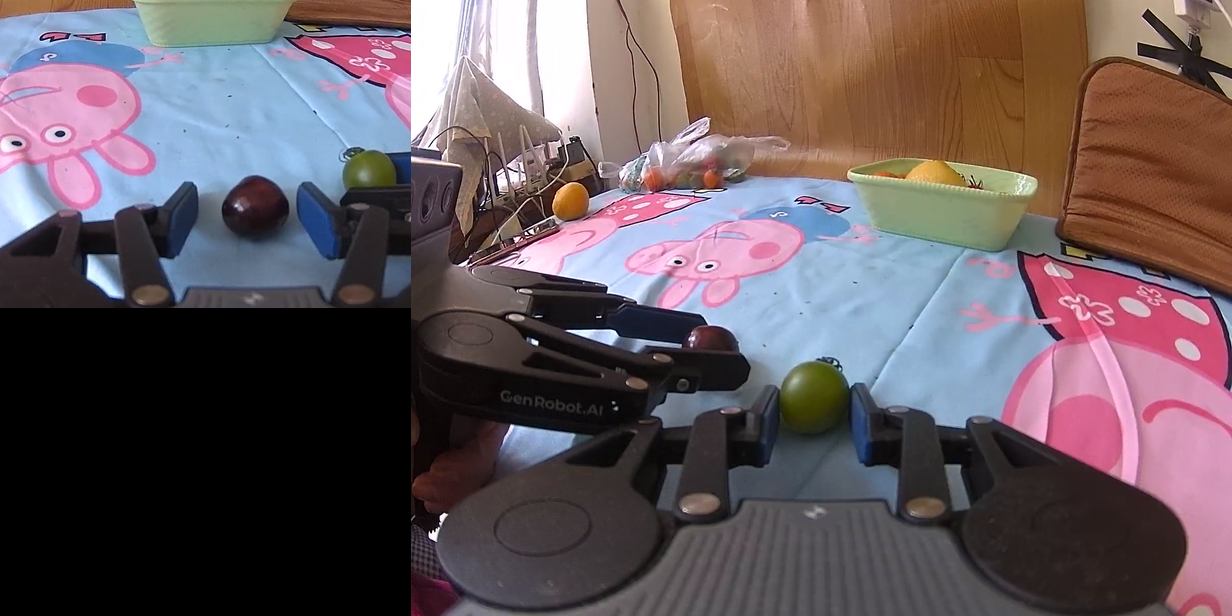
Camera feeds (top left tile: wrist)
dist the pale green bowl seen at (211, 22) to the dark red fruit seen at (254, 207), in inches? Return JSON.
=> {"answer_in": 8.4}
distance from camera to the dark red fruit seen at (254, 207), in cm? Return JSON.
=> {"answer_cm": 14.2}
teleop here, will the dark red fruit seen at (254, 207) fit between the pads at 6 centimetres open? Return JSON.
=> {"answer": true}
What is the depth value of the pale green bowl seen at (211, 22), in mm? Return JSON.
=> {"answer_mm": 313}
